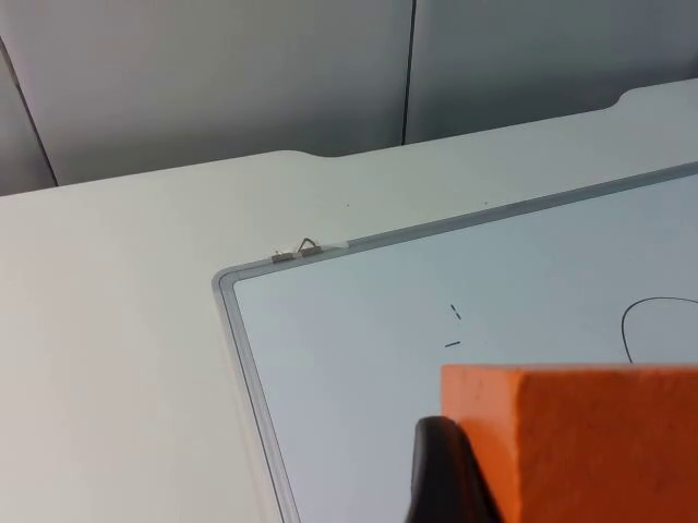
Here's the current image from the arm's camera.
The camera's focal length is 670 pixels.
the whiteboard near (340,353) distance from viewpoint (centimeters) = 52
